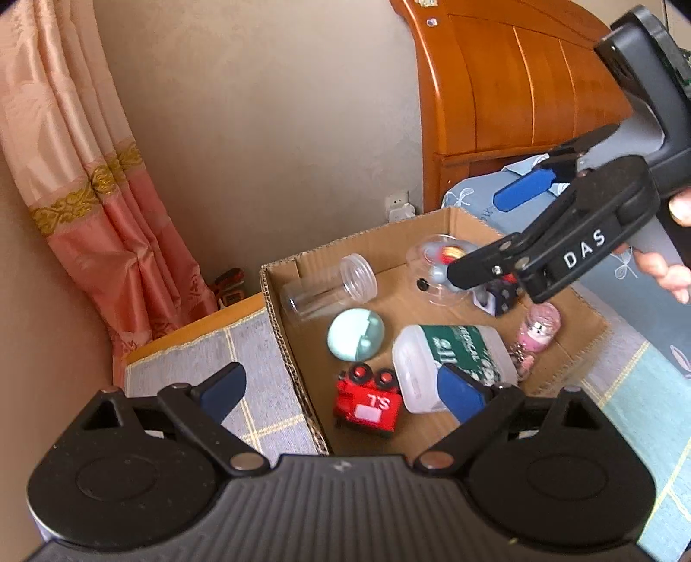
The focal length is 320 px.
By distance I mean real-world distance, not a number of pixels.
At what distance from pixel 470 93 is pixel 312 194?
0.53m

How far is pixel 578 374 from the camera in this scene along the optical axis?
0.21 metres

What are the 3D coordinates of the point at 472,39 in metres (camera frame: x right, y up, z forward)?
(0.348, 0.666, 0.606)

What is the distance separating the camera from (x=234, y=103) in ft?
2.21

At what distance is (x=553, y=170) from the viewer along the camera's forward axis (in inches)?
7.27

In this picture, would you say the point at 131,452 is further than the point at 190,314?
No

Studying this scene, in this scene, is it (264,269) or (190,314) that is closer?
(264,269)

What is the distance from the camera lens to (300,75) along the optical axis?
683 mm

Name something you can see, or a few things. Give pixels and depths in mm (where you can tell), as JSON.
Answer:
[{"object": "cardboard box", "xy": [392, 294], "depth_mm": 361}, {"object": "white tub", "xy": [455, 359]}, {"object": "mint case", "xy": [356, 335], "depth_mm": 291}, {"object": "pink keychain", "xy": [538, 333], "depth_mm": 241}, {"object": "checked cloth", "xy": [207, 359], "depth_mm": 332}, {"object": "red toy truck", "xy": [367, 402], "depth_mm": 228}]

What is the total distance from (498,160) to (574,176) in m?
0.75

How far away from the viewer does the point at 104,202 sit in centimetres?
41.1

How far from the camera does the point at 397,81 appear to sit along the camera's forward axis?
2.509 ft

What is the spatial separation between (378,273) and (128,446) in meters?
0.35

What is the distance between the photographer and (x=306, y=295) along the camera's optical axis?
1.146ft

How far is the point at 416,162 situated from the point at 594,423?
1009mm

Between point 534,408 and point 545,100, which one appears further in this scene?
point 545,100

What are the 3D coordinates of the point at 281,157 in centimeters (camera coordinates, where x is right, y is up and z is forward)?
(-16.1, 36.0, 80.3)

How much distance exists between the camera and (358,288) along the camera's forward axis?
0.34 metres
